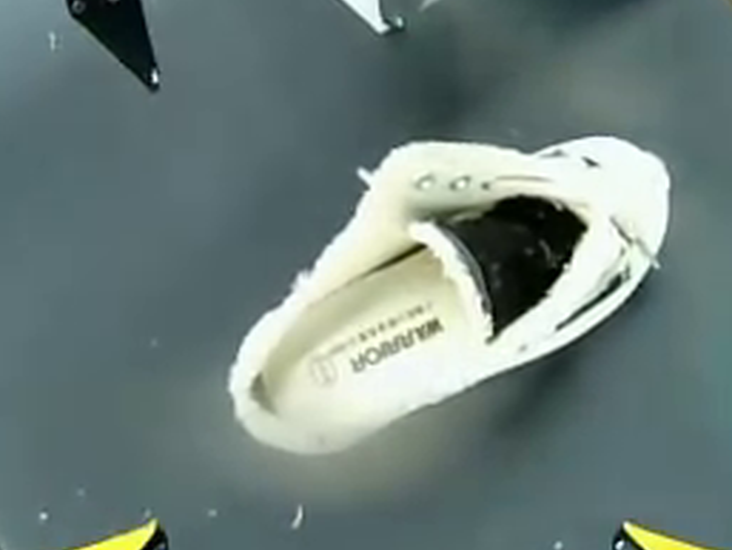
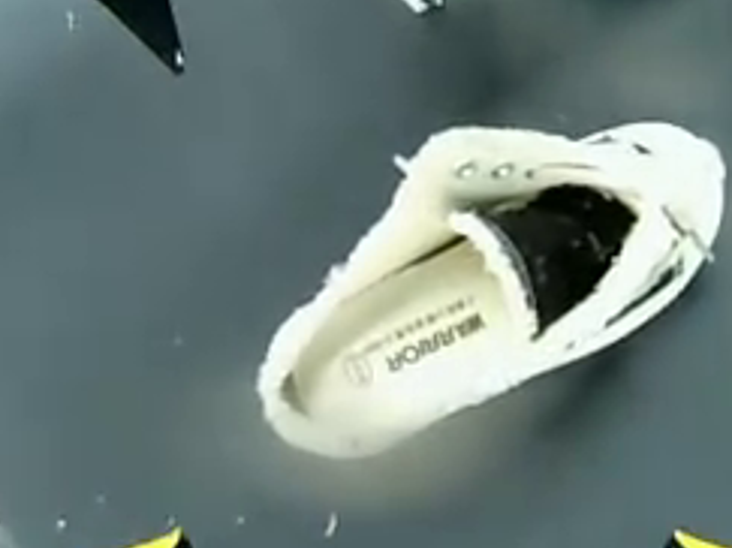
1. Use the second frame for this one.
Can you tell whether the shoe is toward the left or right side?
right
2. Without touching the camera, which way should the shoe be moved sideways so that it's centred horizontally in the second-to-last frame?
left
